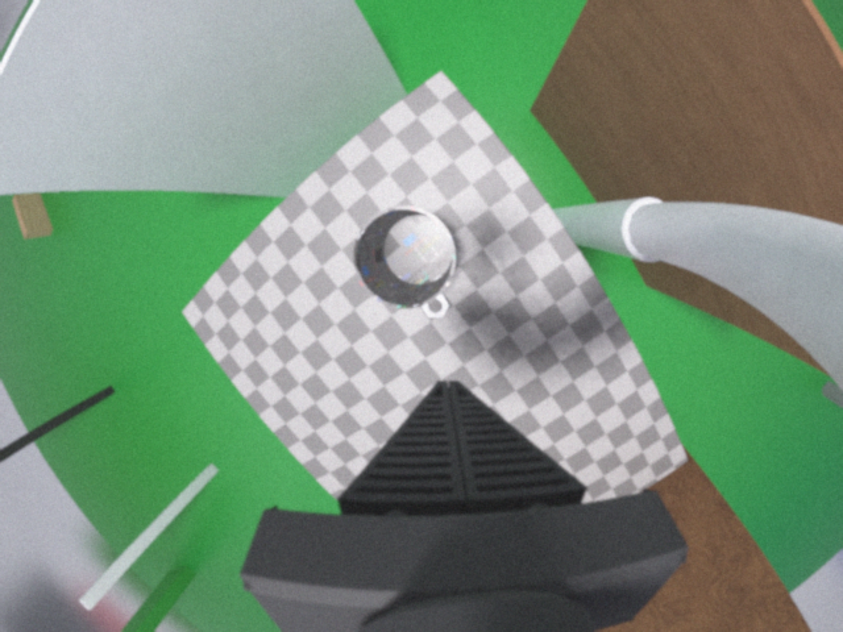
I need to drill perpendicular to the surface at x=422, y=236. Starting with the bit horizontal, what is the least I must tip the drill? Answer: Approximately 90°.
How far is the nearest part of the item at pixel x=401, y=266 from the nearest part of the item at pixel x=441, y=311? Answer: Approximately 0.9 centimeters.
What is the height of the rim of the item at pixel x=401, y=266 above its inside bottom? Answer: Approximately 11.8 centimeters.
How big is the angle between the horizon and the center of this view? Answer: Approximately 74°.
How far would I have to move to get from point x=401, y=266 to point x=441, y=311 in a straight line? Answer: Approximately 8.4 centimeters.
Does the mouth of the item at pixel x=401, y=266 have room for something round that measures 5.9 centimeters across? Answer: Yes.
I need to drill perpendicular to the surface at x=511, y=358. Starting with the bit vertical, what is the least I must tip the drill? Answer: Approximately 0°.
